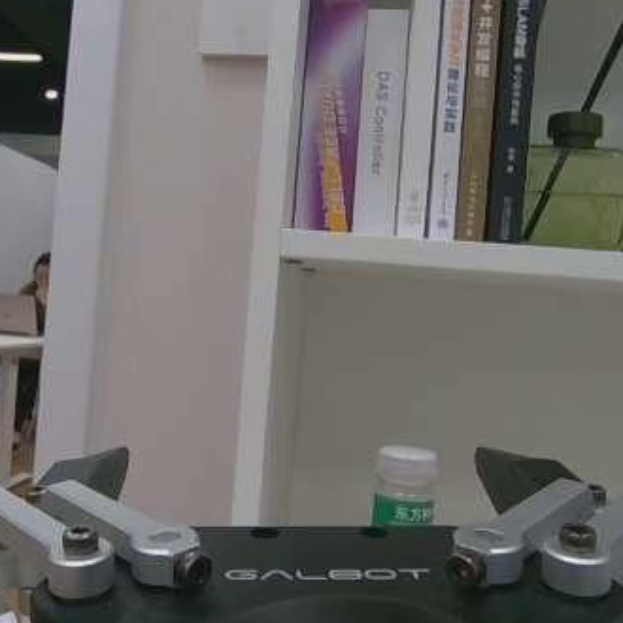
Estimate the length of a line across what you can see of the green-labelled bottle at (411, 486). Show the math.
Physical size ≈ 3.8 cm
Edges: (375, 485), (434, 487)
Apparent size = √((434 − 375)² + (487 − 485)²) = 59 px
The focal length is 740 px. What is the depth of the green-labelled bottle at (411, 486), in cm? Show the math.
Depth = focal length × physical size ÷ apparent size = 740 × 3.8 ÷ 59 = 47.7 cm
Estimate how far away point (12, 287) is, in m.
5.664
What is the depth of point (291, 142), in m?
0.498
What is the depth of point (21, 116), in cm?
609.2
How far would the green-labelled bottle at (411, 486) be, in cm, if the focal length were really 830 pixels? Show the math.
Depth = focal length × physical size ÷ apparent size = 830 × 3.8 ÷ 59 = 53.5 cm
